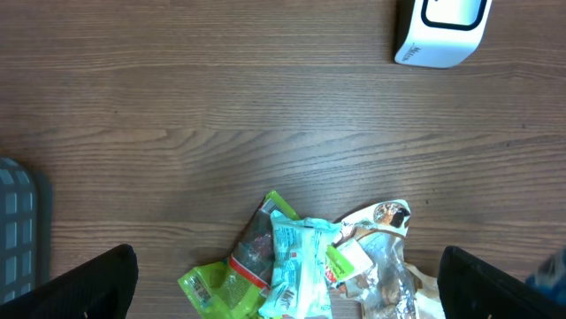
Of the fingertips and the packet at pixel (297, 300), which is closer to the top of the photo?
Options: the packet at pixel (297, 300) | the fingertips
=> the fingertips
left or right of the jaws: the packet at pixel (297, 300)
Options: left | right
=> right
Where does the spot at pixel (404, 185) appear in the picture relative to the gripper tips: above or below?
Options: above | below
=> above
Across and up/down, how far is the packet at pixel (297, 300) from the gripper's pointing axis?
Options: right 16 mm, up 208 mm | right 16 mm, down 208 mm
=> right 16 mm, down 208 mm
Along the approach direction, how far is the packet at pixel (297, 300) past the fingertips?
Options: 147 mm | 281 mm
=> 147 mm
